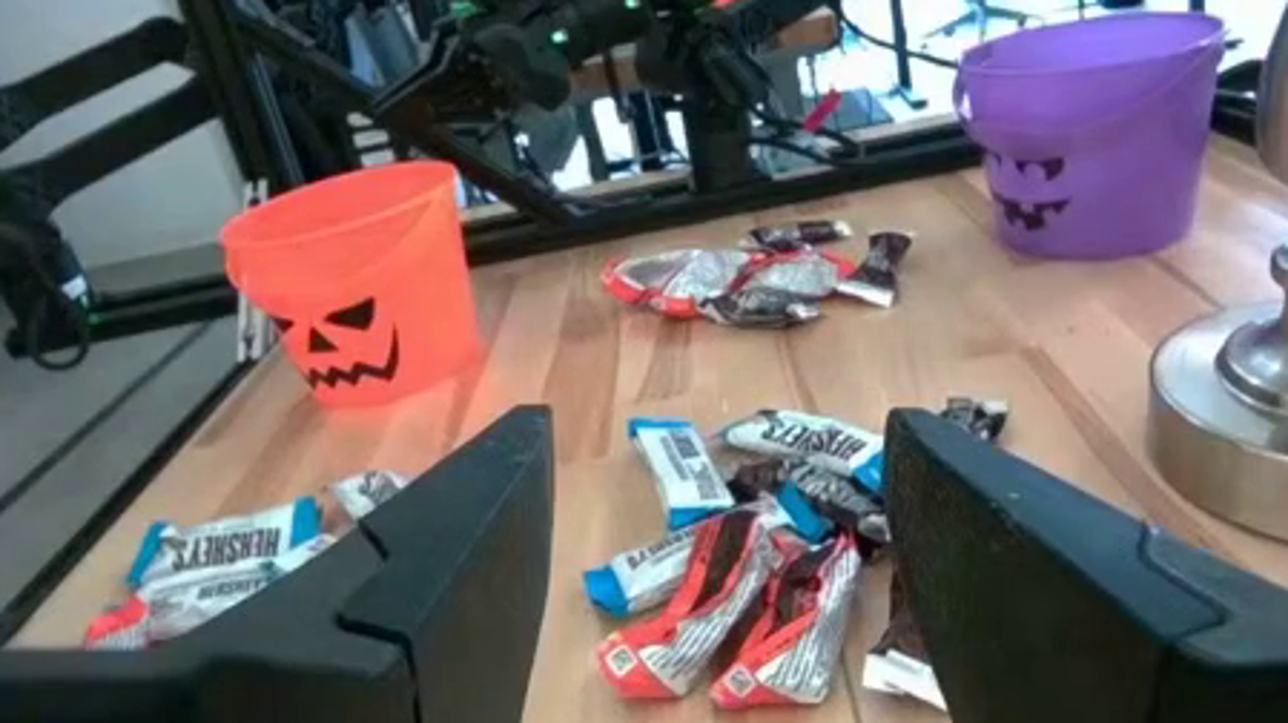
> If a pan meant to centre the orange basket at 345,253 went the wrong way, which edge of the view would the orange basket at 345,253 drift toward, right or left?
left
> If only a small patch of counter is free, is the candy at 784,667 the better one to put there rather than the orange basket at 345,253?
yes
